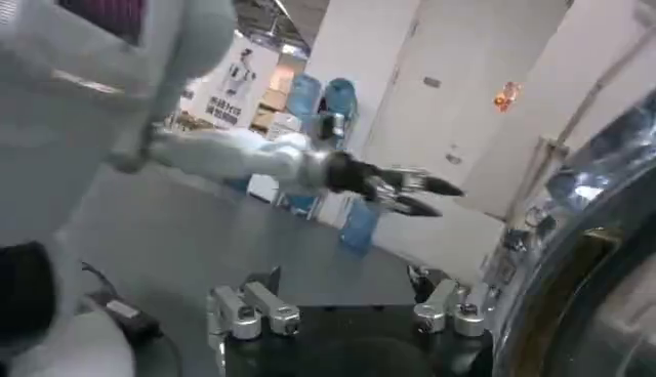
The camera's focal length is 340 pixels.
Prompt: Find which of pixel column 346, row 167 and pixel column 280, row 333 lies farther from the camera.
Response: Pixel column 346, row 167

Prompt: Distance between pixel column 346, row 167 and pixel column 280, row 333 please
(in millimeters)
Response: 444 mm

